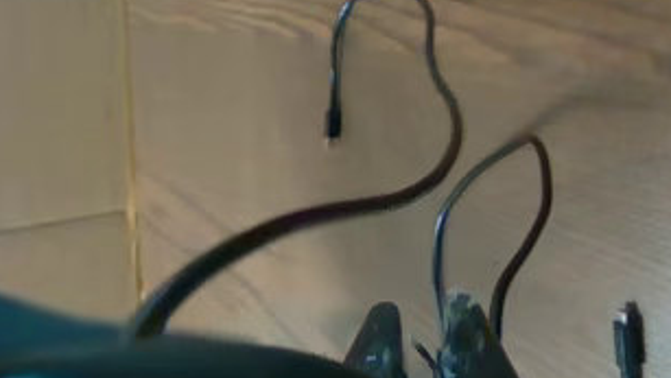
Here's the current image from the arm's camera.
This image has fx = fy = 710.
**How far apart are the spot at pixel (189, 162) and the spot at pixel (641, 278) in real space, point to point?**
Around 55cm.

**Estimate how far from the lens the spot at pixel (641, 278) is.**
Roughly 30cm.

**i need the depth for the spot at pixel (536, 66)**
33cm or so.

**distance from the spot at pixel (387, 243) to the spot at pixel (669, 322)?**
~21cm

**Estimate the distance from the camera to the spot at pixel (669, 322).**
29cm or so.

